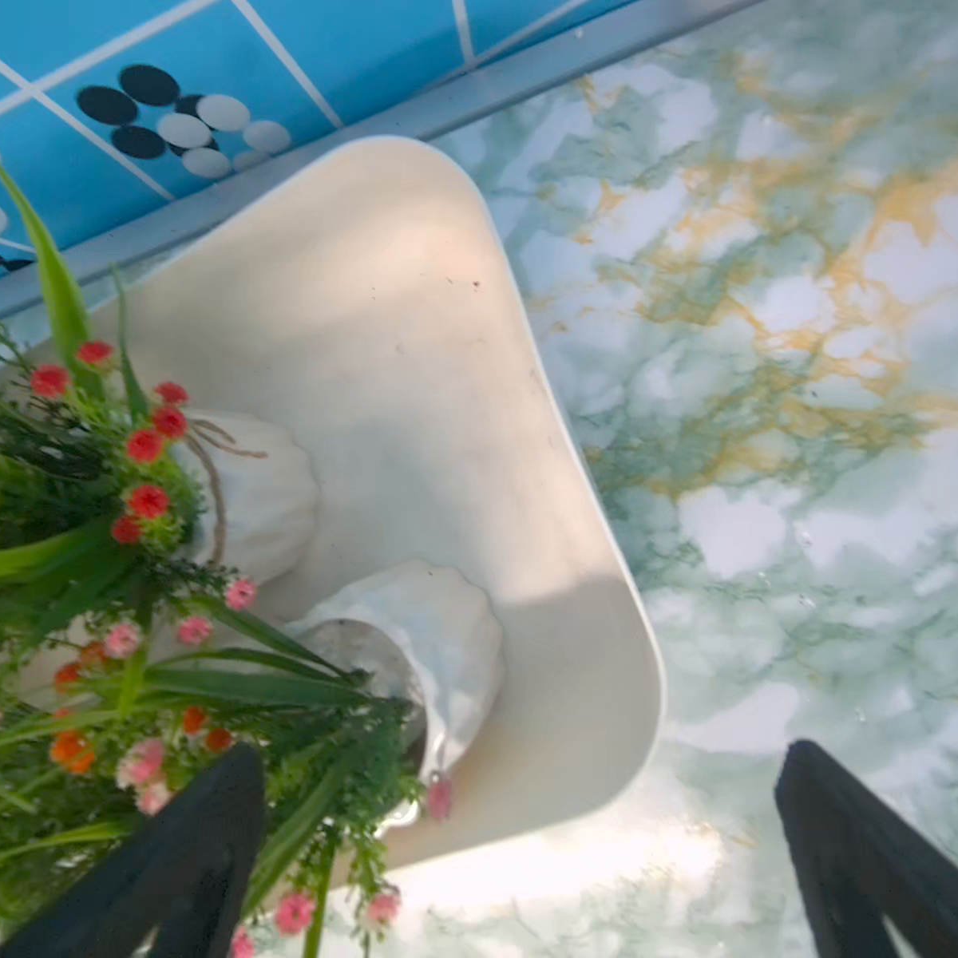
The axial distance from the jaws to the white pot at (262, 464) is 16 centimetres.
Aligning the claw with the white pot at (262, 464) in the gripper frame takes 12 centimetres left and 2 centimetres down.
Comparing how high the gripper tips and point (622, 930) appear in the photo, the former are higher.
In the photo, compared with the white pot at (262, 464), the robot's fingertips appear lower.
